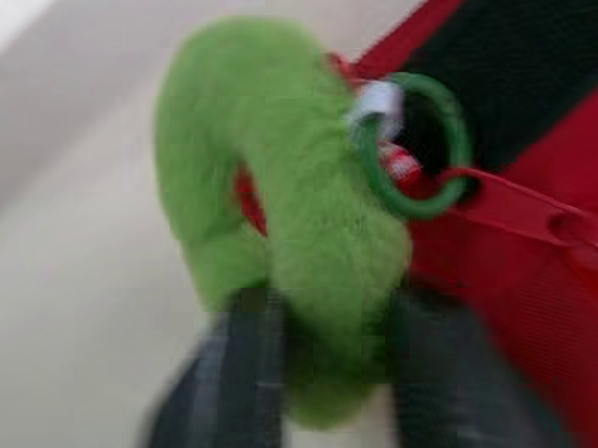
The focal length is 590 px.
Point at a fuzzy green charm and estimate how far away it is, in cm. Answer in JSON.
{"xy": [254, 98], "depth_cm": 9.4}
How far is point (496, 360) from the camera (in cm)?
7.0
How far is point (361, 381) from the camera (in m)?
0.089
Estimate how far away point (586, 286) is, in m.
0.086
